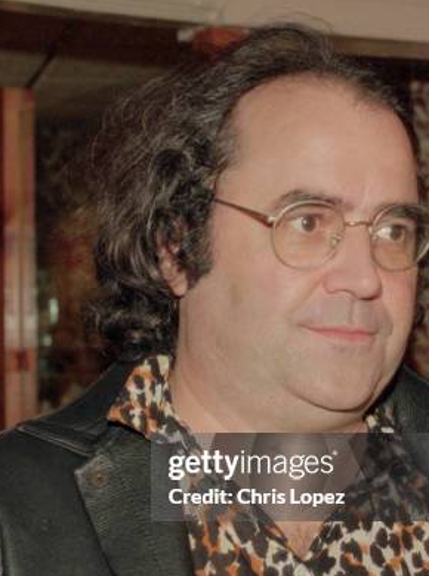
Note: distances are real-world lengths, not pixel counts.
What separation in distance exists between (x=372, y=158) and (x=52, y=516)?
1.33ft

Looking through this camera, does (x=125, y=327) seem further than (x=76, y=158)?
No

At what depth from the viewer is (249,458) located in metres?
1.09

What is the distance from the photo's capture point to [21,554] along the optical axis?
3.36 feet

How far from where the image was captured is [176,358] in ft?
3.96

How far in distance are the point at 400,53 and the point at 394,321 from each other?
2.26 meters

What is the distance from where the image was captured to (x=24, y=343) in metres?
3.27

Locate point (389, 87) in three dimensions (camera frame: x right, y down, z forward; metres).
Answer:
(0.17, -0.19, 1.20)

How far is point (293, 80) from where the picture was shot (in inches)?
44.5

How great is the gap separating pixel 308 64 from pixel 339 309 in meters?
0.26

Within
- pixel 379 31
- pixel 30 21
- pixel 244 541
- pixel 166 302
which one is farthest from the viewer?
pixel 30 21

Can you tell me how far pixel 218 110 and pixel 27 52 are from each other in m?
3.43

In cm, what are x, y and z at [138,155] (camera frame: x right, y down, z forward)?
(-8, -14, 129)

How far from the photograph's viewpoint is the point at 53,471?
109cm

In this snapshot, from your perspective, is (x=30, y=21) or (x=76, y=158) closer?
(x=76, y=158)

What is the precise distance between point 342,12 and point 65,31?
140 centimetres

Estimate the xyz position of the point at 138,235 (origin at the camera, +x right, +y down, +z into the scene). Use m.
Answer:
(-0.08, -0.05, 1.27)

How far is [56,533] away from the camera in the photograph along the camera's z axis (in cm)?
105

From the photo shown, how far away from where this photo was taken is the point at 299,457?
1084 millimetres

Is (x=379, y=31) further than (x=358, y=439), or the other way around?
(x=379, y=31)

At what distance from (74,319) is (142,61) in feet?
3.60

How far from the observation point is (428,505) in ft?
3.75

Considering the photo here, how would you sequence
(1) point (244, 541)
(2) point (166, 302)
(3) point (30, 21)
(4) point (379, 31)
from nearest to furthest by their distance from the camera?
(1) point (244, 541) < (2) point (166, 302) < (4) point (379, 31) < (3) point (30, 21)
